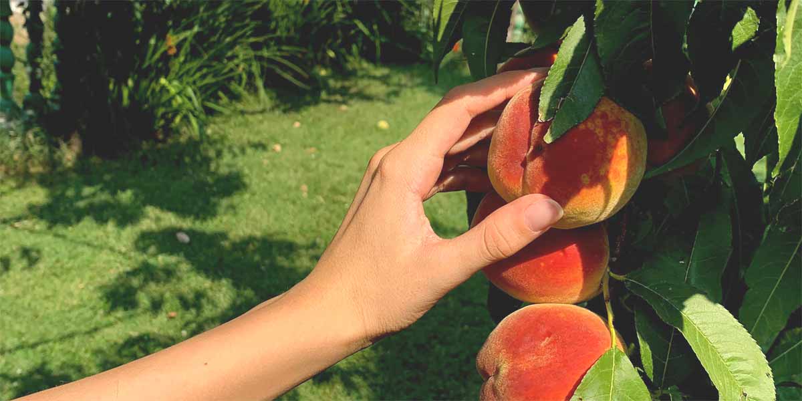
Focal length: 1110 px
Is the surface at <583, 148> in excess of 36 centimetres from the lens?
Yes.
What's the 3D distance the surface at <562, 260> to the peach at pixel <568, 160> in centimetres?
6.1
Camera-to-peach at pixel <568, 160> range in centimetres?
55.2
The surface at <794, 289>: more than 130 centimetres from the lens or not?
No.
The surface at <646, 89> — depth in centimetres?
52.8
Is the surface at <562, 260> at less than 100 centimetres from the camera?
Yes.
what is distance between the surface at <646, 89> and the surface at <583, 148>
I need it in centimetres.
4.3
